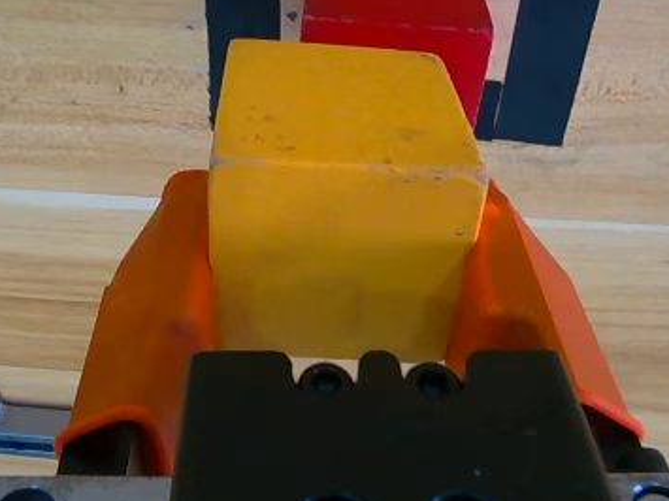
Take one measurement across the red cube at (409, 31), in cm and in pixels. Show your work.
Real size ~ 4.0 cm
Edges: (303, 10), (492, 48)
Apparent size = sqrt((492 - 303)**2 + (48 - 10)**2) = 193 px
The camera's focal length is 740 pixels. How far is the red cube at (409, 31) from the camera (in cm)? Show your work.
Depth = focal length * real size / apparent size = 740 * 4.0 / 193 = 15.3 cm
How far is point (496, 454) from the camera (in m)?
0.07
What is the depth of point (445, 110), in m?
0.13
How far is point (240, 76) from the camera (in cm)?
13.2
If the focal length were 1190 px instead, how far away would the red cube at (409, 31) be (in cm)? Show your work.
Depth = focal length * real size / apparent size = 1190 * 4.0 / 193 = 24.7 cm
